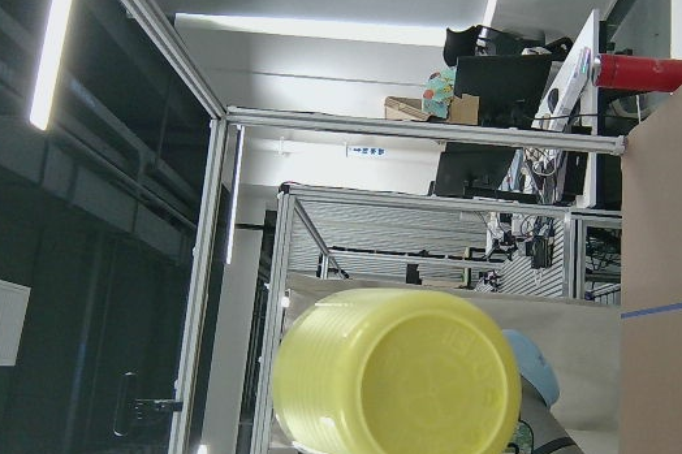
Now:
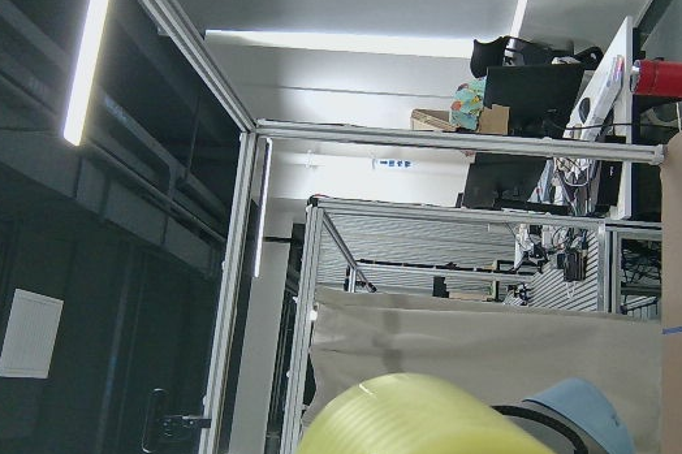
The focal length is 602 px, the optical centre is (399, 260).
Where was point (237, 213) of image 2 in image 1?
[208, 200]
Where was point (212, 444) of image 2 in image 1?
[184, 427]
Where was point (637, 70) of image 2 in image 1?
[598, 63]
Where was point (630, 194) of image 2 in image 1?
[595, 183]
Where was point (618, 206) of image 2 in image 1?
[584, 195]
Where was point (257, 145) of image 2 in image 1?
[227, 132]
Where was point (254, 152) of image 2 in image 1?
[224, 139]
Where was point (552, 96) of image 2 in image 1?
[521, 87]
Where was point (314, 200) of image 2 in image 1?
[285, 188]
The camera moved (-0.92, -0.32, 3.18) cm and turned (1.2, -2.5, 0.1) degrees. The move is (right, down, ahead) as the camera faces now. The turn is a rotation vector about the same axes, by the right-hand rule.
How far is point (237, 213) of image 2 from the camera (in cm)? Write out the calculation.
Match in image 1: (208, 200)
Lens distortion: small
With the camera's turn undone = (208, 200) rotated by (-1.2, 2.5, -0.1) degrees = (237, 214)
Disparity in y = 214 - 213 = 1 px, too small to triangulate
Estimated depth ≈ 129.9 cm
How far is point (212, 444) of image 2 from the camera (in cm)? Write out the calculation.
Match in image 1: (184, 427)
Lens distortion: small
With the camera's turn undone = (184, 427) rotated by (-1.2, 2.5, -0.1) degrees = (212, 438)
Disparity in y = 438 - 444 = -6 px, too small to triangulate
Estimated depth ≈ 122.0 cm
